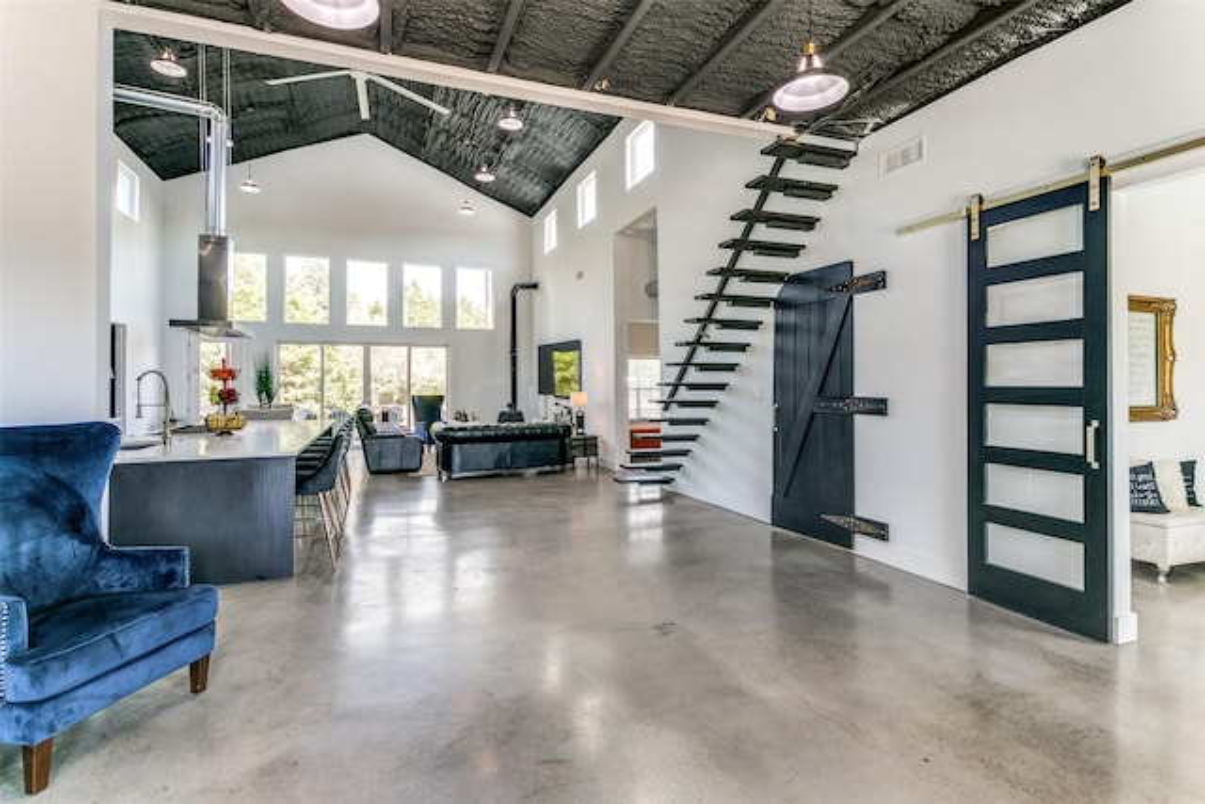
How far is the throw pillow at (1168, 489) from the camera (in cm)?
437.9
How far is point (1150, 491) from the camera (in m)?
4.324
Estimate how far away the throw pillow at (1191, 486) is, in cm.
461.3
